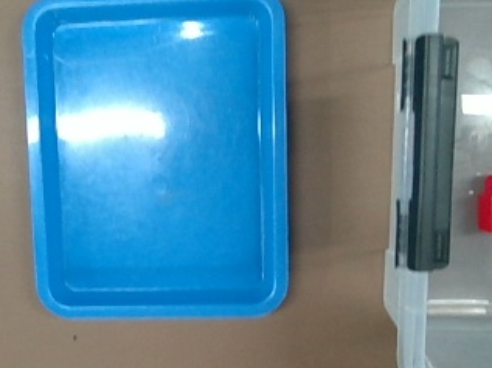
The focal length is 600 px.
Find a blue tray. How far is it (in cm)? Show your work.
Position in the image: (157, 87)
Edges: (28, 153), (284, 149)
Span in the image = sqrt((284 - 28)^2 + (153 - 149)^2) = 256 px
True span: about 26.1 cm
Depth = focal length * true span / span in the image = 600 * 26.1 / 256 = 61.2 cm
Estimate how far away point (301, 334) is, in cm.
65.1
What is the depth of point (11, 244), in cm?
66.1
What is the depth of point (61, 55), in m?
0.631
